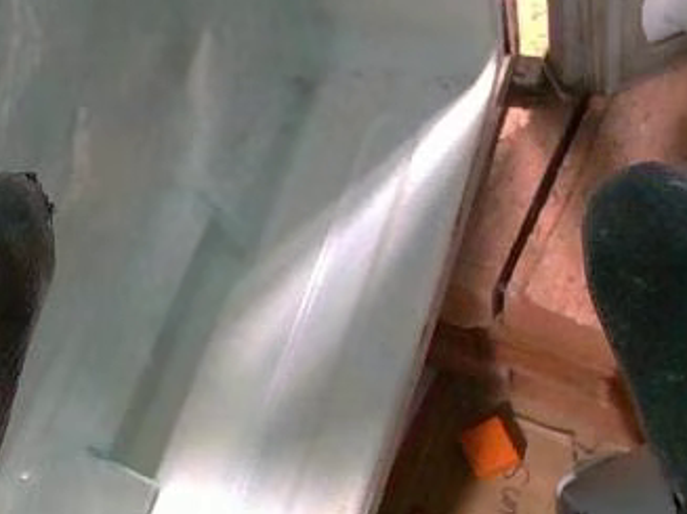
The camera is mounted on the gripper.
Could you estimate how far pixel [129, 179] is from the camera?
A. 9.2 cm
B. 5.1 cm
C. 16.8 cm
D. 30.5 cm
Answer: D
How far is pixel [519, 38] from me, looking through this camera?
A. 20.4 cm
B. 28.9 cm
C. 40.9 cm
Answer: C
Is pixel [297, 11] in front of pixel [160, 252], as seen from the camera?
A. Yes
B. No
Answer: B
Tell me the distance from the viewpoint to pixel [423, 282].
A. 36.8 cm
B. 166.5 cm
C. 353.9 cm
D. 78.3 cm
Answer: A
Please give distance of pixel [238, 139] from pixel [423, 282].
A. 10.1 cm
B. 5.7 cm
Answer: A
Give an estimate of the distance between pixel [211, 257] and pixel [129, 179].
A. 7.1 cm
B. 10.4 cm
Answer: A
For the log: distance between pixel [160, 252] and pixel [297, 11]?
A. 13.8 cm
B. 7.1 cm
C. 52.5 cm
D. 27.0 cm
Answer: A
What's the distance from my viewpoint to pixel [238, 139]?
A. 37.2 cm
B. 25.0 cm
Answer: A
